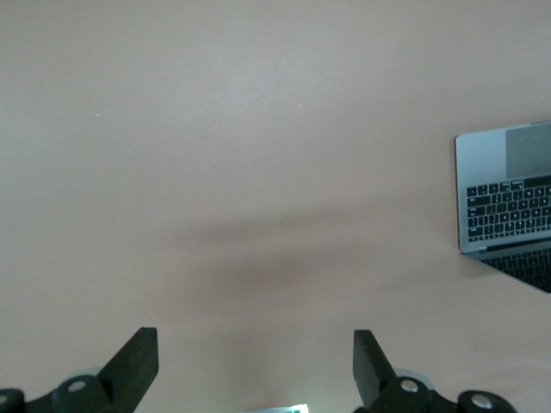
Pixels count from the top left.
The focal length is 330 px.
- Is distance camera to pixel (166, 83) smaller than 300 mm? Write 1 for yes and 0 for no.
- 0
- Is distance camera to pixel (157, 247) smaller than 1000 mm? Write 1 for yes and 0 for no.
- 1
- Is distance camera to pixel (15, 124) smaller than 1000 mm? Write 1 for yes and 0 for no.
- 1
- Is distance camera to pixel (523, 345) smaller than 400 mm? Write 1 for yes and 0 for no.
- 0
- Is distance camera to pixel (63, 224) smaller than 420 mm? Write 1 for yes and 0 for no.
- 0
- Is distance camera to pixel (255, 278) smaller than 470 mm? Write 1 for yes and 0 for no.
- 0
